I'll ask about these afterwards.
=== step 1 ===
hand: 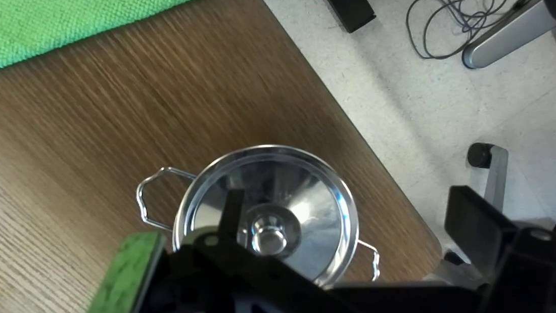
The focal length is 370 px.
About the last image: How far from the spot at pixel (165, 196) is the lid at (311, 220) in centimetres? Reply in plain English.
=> Just about 9.1 cm.
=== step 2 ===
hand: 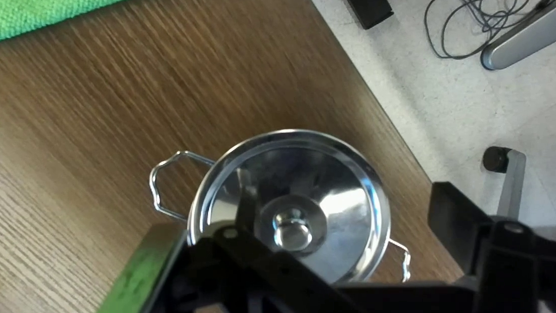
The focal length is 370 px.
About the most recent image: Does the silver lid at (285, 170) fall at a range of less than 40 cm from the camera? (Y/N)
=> Y.
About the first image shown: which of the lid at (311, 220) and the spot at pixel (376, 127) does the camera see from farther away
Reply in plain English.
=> It would be the spot at pixel (376, 127).
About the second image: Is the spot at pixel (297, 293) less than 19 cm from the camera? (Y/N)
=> Y.
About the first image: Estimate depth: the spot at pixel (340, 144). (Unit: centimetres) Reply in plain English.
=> Approximately 23.1 cm.
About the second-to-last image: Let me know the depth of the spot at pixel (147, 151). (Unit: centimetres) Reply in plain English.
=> 22.3 cm, roughly.
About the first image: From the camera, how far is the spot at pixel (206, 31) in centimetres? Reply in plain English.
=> Roughly 21.2 cm.
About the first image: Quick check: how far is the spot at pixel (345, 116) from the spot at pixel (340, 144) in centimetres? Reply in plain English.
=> Roughly 1.8 cm.
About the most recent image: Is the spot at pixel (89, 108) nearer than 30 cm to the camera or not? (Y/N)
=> Y.
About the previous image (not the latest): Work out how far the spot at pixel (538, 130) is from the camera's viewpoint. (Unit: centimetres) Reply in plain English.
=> The depth is 106.4 cm.
